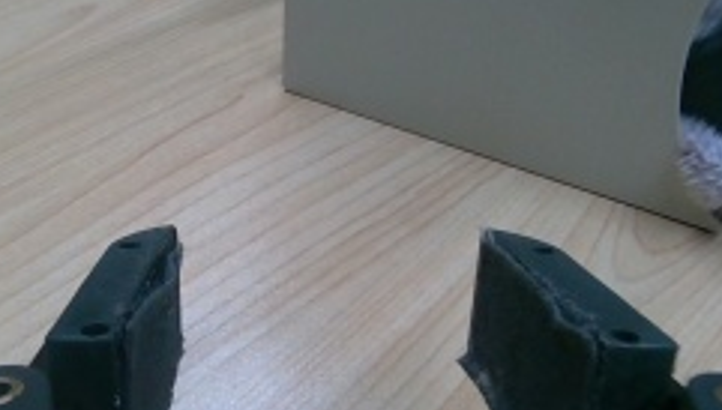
<question>Measure how far the spot at (450, 148) and the rack panel located at (483, 19) are from each other. (in cm) Round it. Digits only.</question>
<answer>4</answer>
<question>Which lies at a shorter distance from the camera: the spot at (91, 210) or the spot at (450, 148)?</question>
<answer>spot at (91, 210)</answer>
<question>what is distance of the rack panel located at (483, 19) to the camera
(in cm) Round it. Digits only.</question>
<answer>19</answer>
